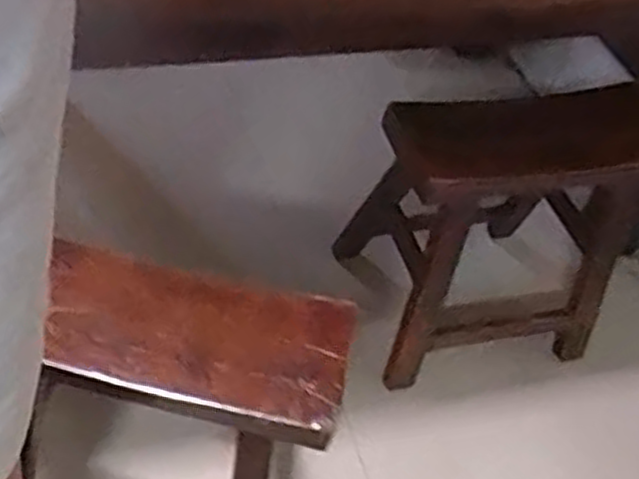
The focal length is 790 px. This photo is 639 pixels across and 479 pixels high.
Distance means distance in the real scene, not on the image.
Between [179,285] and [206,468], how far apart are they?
0.41 m

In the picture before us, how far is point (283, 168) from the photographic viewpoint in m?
1.80

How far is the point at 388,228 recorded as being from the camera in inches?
59.46

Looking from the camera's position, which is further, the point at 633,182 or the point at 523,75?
the point at 523,75

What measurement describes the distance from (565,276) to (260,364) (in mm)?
864

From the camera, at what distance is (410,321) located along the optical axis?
1414 mm

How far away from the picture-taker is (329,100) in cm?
173.7

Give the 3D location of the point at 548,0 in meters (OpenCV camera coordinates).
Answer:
(0.277, -0.293, 1.008)

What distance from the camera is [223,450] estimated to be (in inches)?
48.92

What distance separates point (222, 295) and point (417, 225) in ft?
1.79

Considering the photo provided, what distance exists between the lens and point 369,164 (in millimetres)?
1644

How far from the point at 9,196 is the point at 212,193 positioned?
1669 millimetres

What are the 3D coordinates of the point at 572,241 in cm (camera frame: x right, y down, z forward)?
(46.6, 0.4, 153.0)

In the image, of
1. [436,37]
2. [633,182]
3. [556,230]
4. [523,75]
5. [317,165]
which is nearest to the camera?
[436,37]

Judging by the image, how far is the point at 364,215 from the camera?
1.61 meters

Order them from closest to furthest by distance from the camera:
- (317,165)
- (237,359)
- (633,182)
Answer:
(237,359) < (633,182) < (317,165)

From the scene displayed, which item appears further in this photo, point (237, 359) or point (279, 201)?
point (279, 201)

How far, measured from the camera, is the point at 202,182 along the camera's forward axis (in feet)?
6.22

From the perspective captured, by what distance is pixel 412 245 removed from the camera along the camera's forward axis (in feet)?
4.70

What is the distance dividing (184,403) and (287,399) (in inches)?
4.51

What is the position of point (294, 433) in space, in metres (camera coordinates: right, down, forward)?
(-0.029, 0.216, 0.875)

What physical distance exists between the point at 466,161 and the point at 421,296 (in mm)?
309

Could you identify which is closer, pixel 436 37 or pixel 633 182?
pixel 436 37
